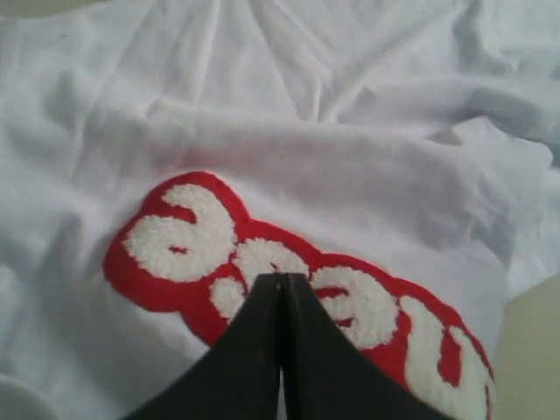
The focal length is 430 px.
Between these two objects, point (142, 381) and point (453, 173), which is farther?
point (453, 173)

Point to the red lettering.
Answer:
(179,236)

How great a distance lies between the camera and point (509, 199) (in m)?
0.257

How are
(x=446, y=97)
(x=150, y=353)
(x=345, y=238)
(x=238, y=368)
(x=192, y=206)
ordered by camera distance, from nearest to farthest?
(x=238, y=368) → (x=150, y=353) → (x=192, y=206) → (x=345, y=238) → (x=446, y=97)

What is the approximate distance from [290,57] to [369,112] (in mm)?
58

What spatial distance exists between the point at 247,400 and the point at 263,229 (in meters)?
0.146

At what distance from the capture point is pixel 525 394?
306 mm

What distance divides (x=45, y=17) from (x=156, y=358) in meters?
0.146

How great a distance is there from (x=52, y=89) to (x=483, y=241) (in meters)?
0.234

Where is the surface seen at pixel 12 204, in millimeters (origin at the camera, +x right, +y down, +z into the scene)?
(-105, 5, 172)

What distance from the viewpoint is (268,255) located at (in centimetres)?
20.0

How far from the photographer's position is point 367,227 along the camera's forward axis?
0.239m

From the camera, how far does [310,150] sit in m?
0.230

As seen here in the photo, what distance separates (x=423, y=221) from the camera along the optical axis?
247 mm

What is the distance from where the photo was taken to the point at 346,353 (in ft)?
0.255

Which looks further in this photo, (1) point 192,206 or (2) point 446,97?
(2) point 446,97

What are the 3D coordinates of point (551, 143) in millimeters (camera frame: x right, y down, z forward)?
(193, -34, 308)

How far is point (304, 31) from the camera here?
0.239m
